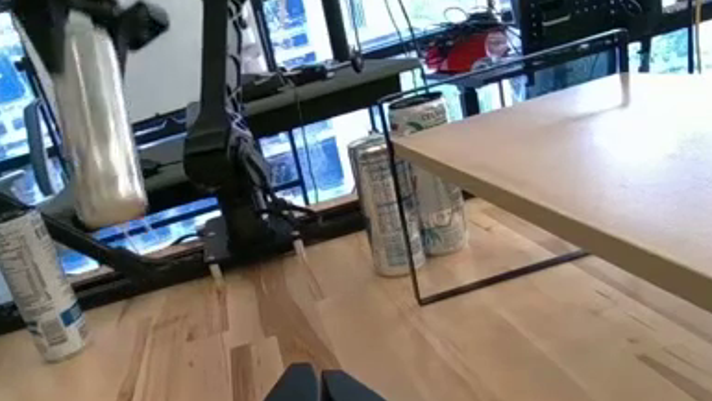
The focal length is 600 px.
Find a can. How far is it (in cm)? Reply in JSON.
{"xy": [23, 246], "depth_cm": 58.8}
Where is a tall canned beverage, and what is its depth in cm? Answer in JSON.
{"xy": [417, 111], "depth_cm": 56.2}
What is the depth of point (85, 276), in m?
0.830
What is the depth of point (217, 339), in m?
0.578
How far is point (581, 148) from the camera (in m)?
0.321
